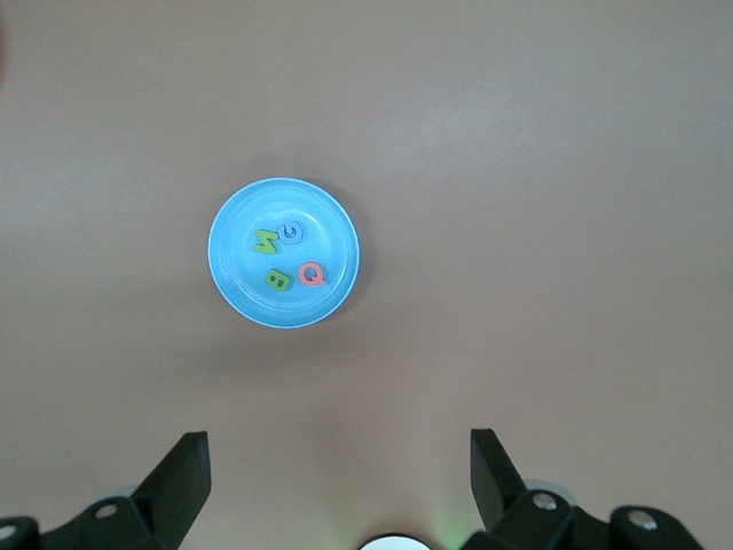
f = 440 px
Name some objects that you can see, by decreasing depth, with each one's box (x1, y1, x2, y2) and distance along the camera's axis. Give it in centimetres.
1. green letter: [266, 269, 291, 292], 60.1 cm
2. blue plate: [208, 178, 360, 329], 59.9 cm
3. green letter: [253, 229, 278, 254], 59.3 cm

